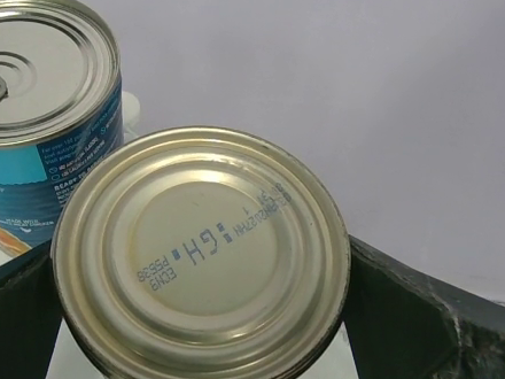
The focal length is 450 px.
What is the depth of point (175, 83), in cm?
41.0
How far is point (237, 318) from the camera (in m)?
0.099
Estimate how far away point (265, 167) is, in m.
0.121
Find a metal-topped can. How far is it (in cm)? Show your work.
Pixel: (202, 242)
Edges: (92, 362), (312, 173)
Span in pixels = √((312 - 92)² + (362 - 173)²) = 290 px
Real span ≈ 7.2 cm
Distance = focal length · real span / span in pixels = 450 · 7.2 / 290 = 11.2 cm
